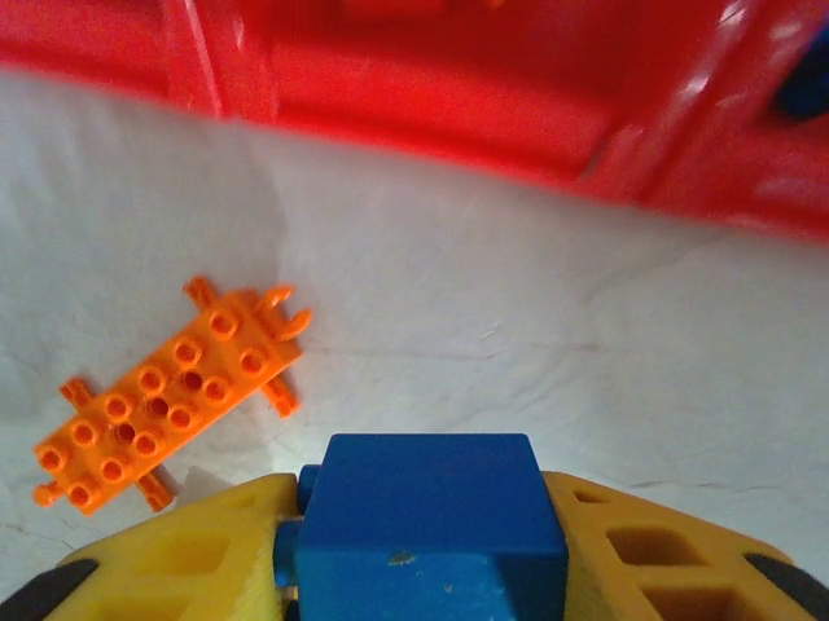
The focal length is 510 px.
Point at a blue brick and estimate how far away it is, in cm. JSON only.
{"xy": [429, 514], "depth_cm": 7.3}
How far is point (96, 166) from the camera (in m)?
0.186
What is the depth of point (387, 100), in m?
0.136
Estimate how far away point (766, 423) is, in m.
0.177
